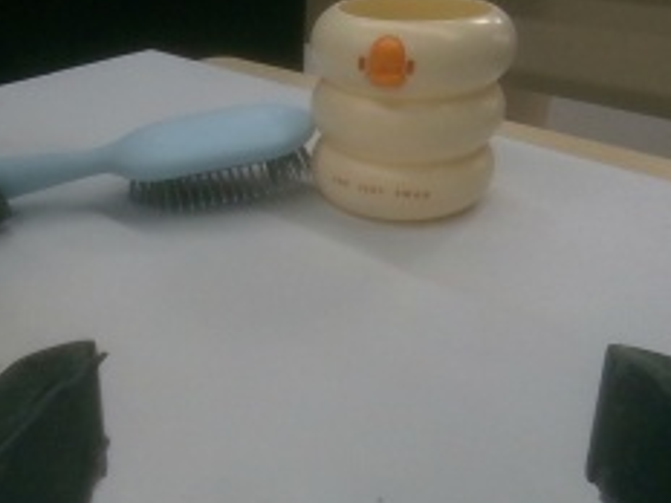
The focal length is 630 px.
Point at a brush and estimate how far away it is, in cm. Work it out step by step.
Position in the image: (206, 160)
Edges: (142, 127), (158, 207)
Size in pixels = √((158 − 142)² + (207 − 127)²) = 82 px
Actual size ≈ 4.6 cm
Distance = focal length × actual size / size in pixels = 630 × 4.6 / 82 = 35.3 cm
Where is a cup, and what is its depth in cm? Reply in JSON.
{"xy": [409, 50], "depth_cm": 28.5}
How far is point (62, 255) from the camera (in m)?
0.323
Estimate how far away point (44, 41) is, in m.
1.298
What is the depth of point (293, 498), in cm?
19.4
